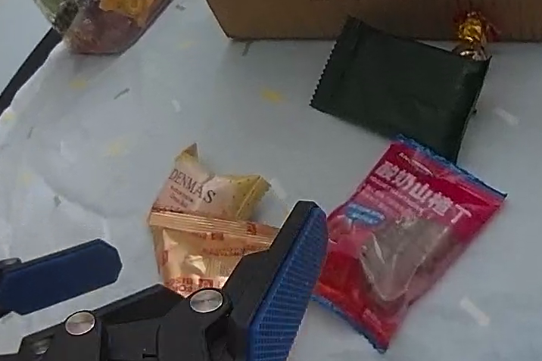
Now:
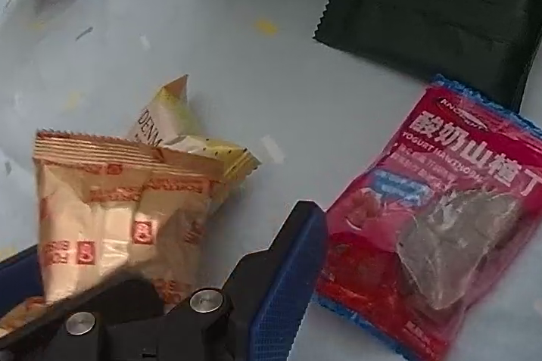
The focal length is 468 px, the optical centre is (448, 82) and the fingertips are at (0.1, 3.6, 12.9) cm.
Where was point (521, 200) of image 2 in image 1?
[452, 227]
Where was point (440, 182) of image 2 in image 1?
[393, 212]
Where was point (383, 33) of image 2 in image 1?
[360, 102]
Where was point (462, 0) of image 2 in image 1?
[417, 77]
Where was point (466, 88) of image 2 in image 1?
[419, 145]
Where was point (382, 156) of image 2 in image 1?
[354, 193]
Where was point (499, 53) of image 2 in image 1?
[442, 118]
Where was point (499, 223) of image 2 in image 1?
[435, 242]
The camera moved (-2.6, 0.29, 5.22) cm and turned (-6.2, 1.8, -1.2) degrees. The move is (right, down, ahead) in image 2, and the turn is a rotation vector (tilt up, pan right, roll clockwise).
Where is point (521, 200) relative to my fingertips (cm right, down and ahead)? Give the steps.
In image 1: (452, 227)
Lens distortion: small
Corrected for the turn = (452, 227) rotated by (6.2, -1.8, 1.2) degrees = (435, 173)
Shift in x = 435 − 521 = -86 px
Pixels from centre = 435 − 448 = -13 px
Depth = (focal length × move right − pixels from centre × move ahead) / shift = (468 × (-2.6) − (-13) × 5.22) / (-86) = (-1216.8 − (-67.86)) / (-86) = -1148.94 / (-86) = 13.4 cm
Right of the camera ≈ 2.2 cm
Down from the camera ≈ 3.5 cm
From the fingertips = (right, down, depth) − fingertips = (2.2, 3.5, 13.4) − (0.1, 3.6, 12.9) = (2.1, -0.1, 0.5) cm
Between the fingers? maybe
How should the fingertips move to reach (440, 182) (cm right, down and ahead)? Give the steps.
In image 1: (393, 212)
Lens distortion: small
Corrected for the turn = (393, 212) rotated by (6.2, -1.8, 1.2) degrees = (377, 158)
Shift in x = 377 − 440 = -63 px
Pixels from centre = 377 − 448 = -71 px
Depth = (focal length × move right − pixels from centre × move ahead) / shift = (468 × (-2.6) − (-71) × 5.22) / (-63) = (-1216.8 − (-370.62)) / (-63) = -846.18 / (-63) = 13.4 cm
Right of the camera = (x − centre x) × depth / focal length = (440 − 448) × 13.4 / 468 = -0.2 cm
Down from the camera = (y − centre y) × depth / focal length = (182 − 82) × 13.4 / 468 = 2.9 cm
From the fingertips = (right, down, depth) − fingertips = (-0.2, 2.9, 13.4) − (0.1, 3.6, 12.9) = (-0.3, -0.7, 0.5) cm
Between the fingers? maybe
